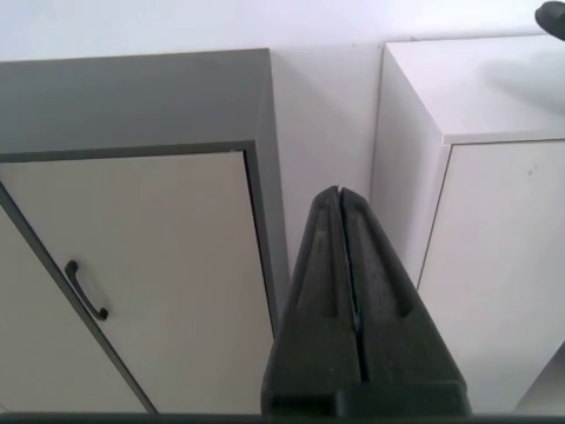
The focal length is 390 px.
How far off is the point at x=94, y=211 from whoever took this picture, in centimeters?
40 centimeters
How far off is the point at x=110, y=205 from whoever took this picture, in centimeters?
39 centimeters
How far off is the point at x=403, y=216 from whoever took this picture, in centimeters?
47 centimeters
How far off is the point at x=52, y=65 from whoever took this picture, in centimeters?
54 centimeters
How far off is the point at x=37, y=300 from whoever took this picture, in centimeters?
49 centimeters
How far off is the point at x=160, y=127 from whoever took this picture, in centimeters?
38 centimeters
